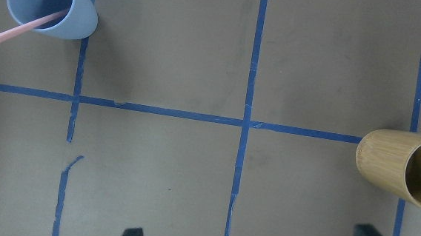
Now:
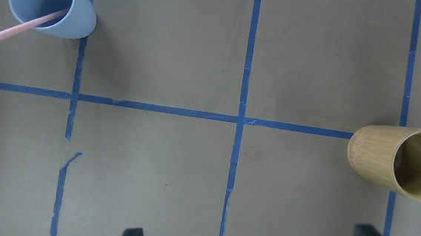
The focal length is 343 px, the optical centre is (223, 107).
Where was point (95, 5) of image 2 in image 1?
[96, 5]
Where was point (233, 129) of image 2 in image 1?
[238, 132]
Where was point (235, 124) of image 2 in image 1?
[240, 128]
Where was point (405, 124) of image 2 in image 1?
[415, 129]
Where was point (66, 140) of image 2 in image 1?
[67, 143]
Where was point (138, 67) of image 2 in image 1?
[141, 69]
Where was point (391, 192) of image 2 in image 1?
[401, 200]
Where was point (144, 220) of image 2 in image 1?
[147, 225]
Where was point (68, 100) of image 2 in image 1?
[69, 102]
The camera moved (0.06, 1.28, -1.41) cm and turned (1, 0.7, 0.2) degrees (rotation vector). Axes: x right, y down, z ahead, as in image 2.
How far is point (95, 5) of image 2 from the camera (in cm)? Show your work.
In image 1: (96, 5)
Lens distortion: small
Corrected for the turn = (96, 5) rotated by (-1, -0.7, -0.2) degrees = (92, 11)
Parallax in y = 11 - 5 = 6 px, too small to triangulate
Depth by eye: about 50.2 cm
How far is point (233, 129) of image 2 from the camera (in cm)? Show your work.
In image 1: (238, 132)
Lens distortion: small
Corrected for the turn = (238, 132) rotated by (-1, -0.7, -0.2) degrees = (234, 138)
Parallax in y = 138 - 129 = 9 px, too small to triangulate
Depth by eye: about 50.2 cm
